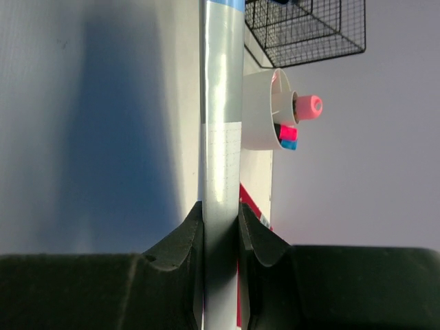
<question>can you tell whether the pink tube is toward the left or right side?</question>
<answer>right</answer>
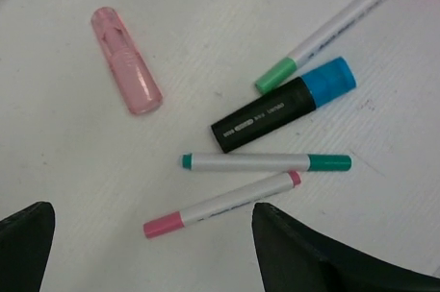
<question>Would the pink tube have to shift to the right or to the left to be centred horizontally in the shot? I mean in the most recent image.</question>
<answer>right</answer>
